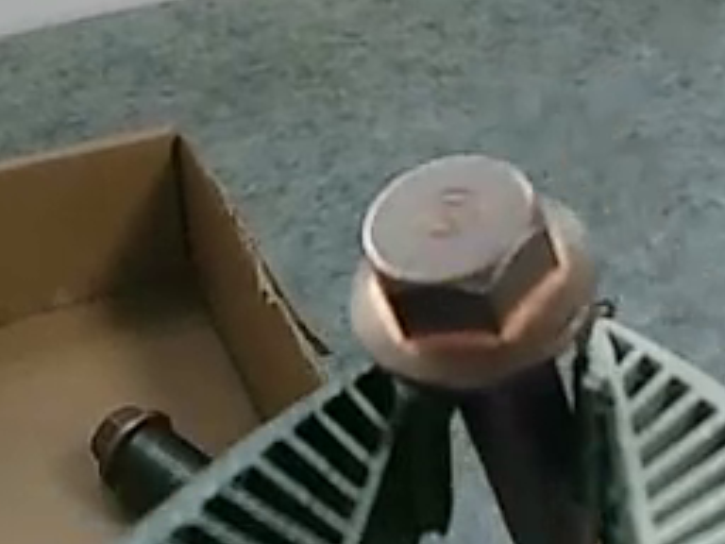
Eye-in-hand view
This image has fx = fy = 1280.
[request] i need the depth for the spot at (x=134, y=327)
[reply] 360 millimeters
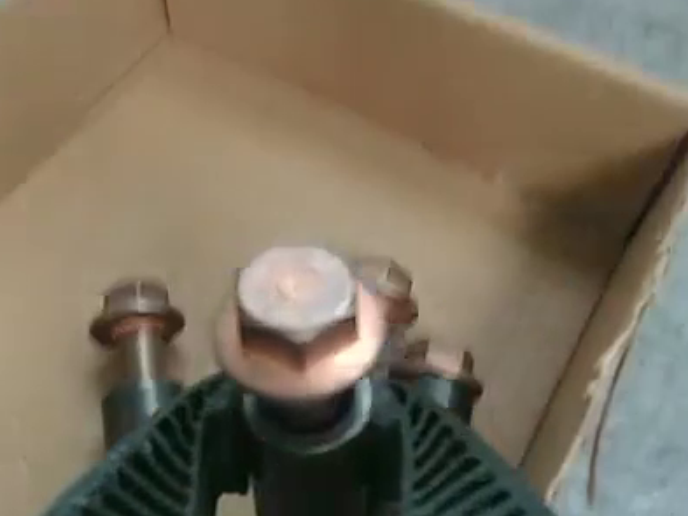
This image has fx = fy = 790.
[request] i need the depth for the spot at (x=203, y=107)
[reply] 227 millimeters
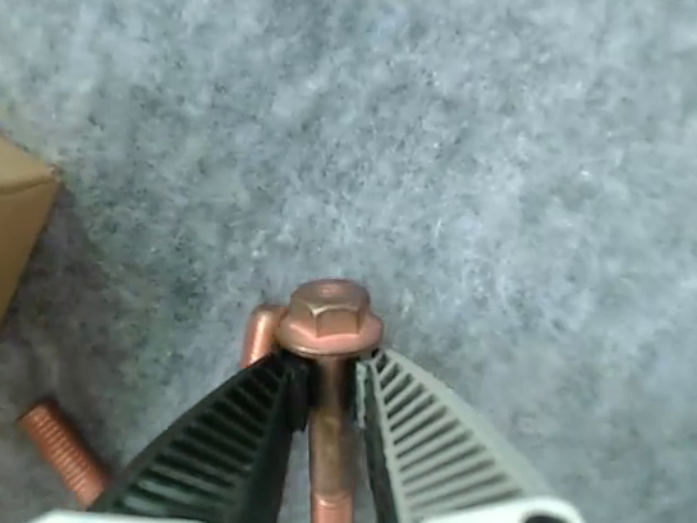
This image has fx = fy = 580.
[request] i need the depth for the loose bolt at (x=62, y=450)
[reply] 132 millimeters
